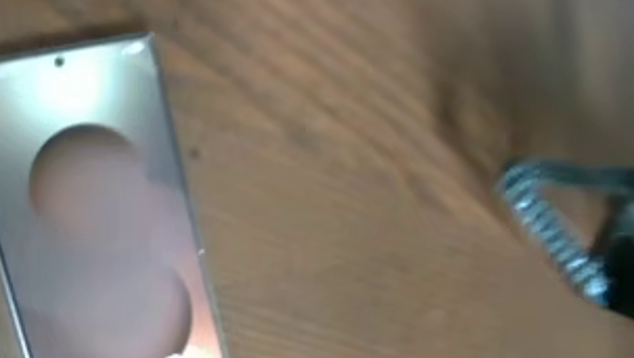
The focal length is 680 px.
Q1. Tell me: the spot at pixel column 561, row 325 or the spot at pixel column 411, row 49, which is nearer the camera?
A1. The spot at pixel column 411, row 49.

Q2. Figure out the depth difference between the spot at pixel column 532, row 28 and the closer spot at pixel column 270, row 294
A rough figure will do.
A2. 12cm.

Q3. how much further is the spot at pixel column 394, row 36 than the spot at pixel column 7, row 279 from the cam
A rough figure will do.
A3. 13cm.

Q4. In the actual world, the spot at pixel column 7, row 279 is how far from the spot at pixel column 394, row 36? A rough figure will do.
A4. 22cm.

